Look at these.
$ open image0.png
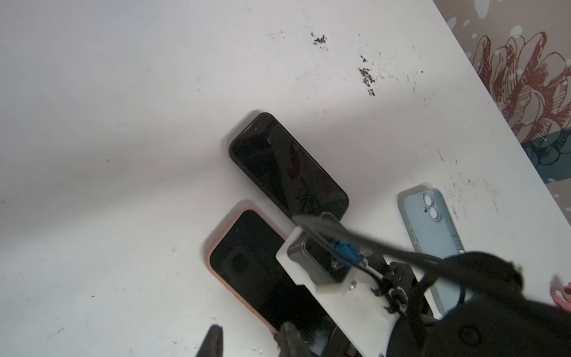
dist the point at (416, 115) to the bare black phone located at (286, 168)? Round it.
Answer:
11 inches
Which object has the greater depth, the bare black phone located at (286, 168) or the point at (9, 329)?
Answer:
The bare black phone located at (286, 168)
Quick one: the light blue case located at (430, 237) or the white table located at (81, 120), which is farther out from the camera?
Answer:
The light blue case
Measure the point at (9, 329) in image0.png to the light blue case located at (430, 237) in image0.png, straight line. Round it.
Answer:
18 inches
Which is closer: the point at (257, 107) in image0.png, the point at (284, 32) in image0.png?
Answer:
The point at (257, 107) in image0.png
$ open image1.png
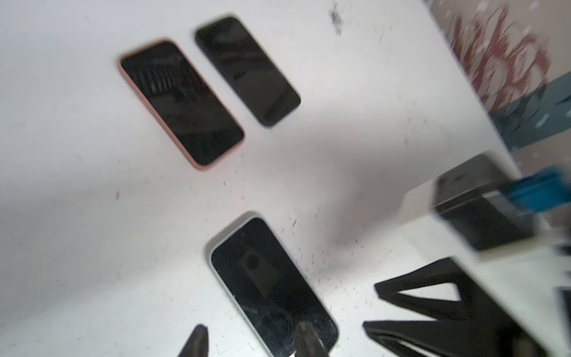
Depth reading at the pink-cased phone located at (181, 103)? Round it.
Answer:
11 inches
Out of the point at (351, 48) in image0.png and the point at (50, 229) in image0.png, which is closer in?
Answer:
The point at (50, 229) in image0.png
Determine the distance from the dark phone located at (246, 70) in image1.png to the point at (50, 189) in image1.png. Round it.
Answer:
10 inches
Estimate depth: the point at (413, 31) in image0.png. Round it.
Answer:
21 inches
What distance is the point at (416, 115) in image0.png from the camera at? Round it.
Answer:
18 inches
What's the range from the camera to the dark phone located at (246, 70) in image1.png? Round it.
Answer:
13 inches
